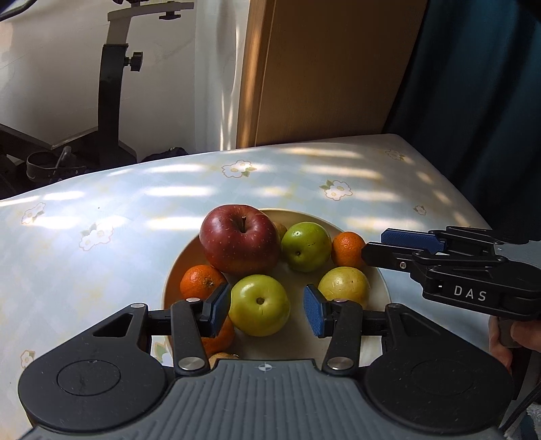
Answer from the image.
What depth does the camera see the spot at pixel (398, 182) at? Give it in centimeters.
37.2 centimeters.

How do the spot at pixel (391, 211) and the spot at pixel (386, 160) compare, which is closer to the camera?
The spot at pixel (391, 211).

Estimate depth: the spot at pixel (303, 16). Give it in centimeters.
25.5 centimeters.

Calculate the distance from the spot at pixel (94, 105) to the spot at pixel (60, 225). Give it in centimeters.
72.9 centimeters.

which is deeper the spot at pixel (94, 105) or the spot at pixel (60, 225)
The spot at pixel (94, 105).

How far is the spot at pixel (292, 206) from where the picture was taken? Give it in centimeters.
30.3 centimeters.

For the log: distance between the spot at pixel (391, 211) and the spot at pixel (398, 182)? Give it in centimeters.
8.4 centimeters.

